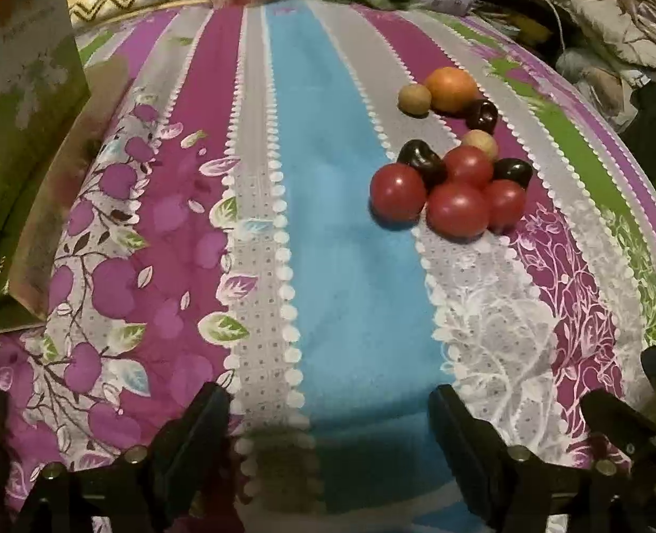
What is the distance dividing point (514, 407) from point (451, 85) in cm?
21.0

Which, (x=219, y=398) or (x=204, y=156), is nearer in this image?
(x=219, y=398)

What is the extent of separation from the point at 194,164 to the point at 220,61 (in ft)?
0.49

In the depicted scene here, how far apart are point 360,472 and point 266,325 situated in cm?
6.6

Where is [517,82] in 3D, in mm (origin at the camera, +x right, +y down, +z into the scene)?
(198, -204, 265)

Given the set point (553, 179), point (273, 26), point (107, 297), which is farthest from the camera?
point (273, 26)

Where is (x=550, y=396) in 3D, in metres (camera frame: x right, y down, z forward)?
(0.101, 0.056, 0.114)

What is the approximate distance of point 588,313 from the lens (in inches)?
5.41

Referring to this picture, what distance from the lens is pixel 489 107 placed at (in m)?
0.20

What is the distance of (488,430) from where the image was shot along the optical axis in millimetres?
77

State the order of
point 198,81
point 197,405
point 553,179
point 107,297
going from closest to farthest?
1. point 197,405
2. point 107,297
3. point 553,179
4. point 198,81

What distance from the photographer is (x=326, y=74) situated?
0.747 feet

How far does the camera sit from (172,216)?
14.2cm

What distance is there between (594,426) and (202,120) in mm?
279

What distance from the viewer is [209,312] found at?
4.87 inches

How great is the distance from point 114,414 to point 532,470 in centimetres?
13.8

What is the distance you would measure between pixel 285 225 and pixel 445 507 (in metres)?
0.14

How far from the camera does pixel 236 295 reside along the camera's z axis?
0.422 feet

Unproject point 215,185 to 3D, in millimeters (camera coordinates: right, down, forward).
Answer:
(-56, -41, 153)

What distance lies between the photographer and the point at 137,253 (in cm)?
13.0

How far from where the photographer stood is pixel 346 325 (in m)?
0.13

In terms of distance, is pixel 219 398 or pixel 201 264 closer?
pixel 219 398

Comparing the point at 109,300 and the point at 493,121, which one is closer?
the point at 109,300
